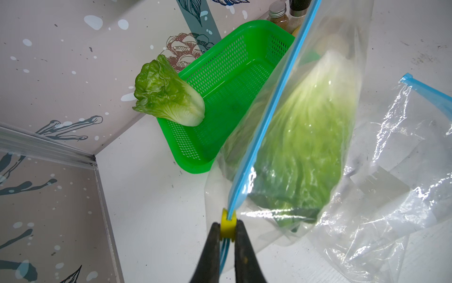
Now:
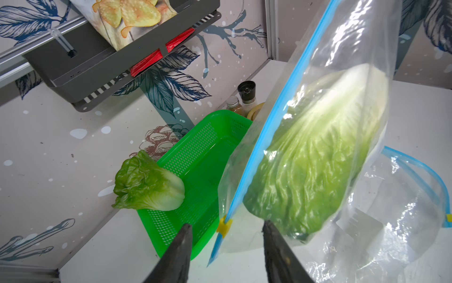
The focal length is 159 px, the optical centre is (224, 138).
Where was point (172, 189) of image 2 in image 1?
[193, 105]
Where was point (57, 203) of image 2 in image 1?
[84, 99]
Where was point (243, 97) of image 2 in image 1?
[294, 4]
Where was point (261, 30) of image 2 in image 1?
out of view
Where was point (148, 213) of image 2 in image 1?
[168, 124]
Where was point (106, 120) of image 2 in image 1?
[123, 10]
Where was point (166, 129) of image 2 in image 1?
[190, 38]
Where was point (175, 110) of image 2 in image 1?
[202, 14]
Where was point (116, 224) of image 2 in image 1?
[139, 130]
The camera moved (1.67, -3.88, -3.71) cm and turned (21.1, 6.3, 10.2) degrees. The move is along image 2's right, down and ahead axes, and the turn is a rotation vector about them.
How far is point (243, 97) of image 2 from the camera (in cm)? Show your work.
Match in image 1: (294, 4)
Lens distortion: small, but non-square pixels can throw off triangulation
Estimated depth: about 53.6 cm
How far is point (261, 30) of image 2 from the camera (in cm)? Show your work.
Match in image 1: out of view, so can't triangulate
Estimated depth: about 80.7 cm
